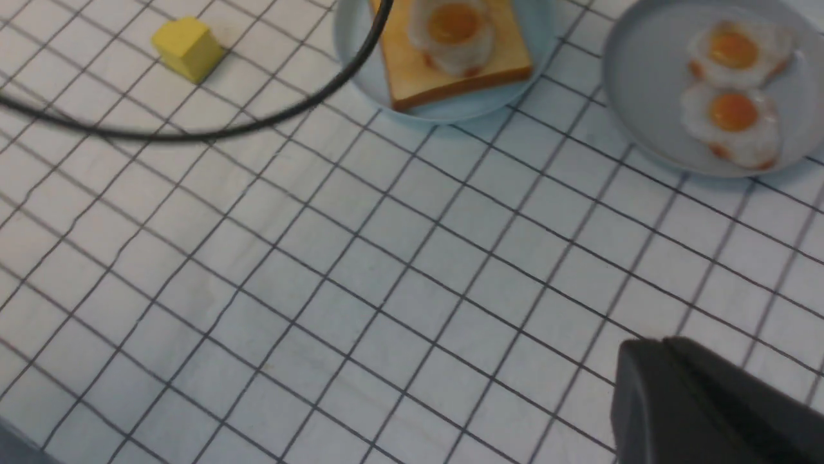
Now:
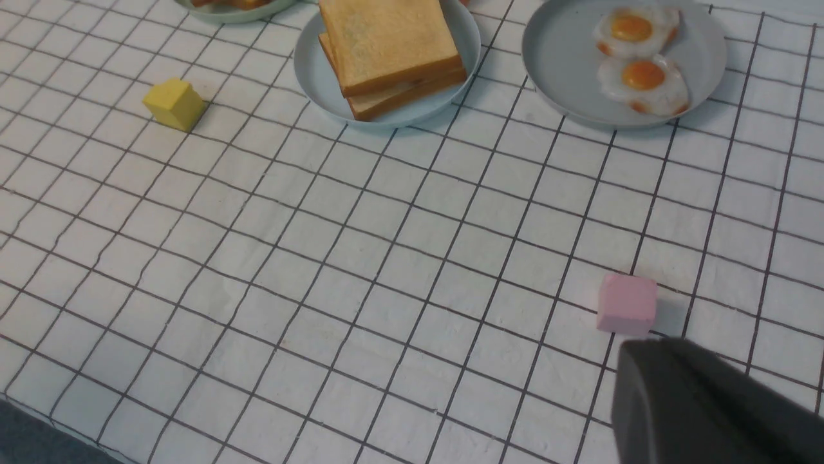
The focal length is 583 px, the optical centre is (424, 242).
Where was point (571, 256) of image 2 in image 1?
[607, 318]
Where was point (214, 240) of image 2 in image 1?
[207, 226]
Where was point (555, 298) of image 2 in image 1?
[579, 364]
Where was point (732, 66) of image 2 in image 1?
out of view
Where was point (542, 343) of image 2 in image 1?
[556, 416]
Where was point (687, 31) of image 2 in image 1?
[797, 65]
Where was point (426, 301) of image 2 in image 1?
[434, 343]
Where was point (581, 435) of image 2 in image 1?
out of view
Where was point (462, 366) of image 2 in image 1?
[462, 428]
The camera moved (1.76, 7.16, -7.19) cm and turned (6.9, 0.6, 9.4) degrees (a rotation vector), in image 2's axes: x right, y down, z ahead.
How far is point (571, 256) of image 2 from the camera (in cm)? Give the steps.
Match in image 1: (607, 318)
Lens distortion: small
Without the rotation = (607, 318) rotated by (-6.9, -0.6, -9.4) degrees = (620, 359)
Shift in y = 359 - 256 = 103 px
Pixels from centre = 359 - 242 = 117 px
Depth = (focal length * move down - pixels from centre * move ahead) / shift = (583 * 7.16 - 117 * (-7.19)) / 103 = (4174.28 - (-841.23)) / 103 = 5015.51 / 103 = 48.7 cm
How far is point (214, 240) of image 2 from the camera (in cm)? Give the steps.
Match in image 1: (207, 226)
Lens distortion: small
Without the rotation = (207, 226) rotated by (-6.9, -0.6, -9.4) degrees = (204, 333)
Shift in y = 333 - 240 = 93 px
Pixels from centre = 333 - 242 = 91 px
Depth = (focal length * move down - pixels from centre * move ahead) / shift = (583 * 7.16 - 91 * (-7.19)) / 93 = (4174.28 - (-654.29)) / 93 = 4828.57 / 93 = 51.9 cm
